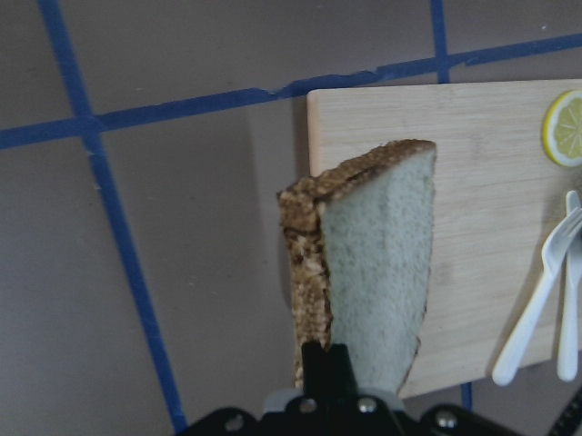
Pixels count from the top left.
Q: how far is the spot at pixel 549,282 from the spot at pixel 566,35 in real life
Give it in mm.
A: Around 190 millimeters, point to point.
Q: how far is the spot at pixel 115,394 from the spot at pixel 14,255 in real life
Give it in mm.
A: Around 113 millimeters, point to point.
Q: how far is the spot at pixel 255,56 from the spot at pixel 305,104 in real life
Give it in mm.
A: Around 43 millimeters, point to point.
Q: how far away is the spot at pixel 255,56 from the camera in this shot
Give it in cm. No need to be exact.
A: Its depth is about 26 centimeters.
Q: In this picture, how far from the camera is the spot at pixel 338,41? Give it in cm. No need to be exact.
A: Estimated at 27 centimeters.
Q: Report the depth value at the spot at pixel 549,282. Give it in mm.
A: Approximately 330 millimeters.
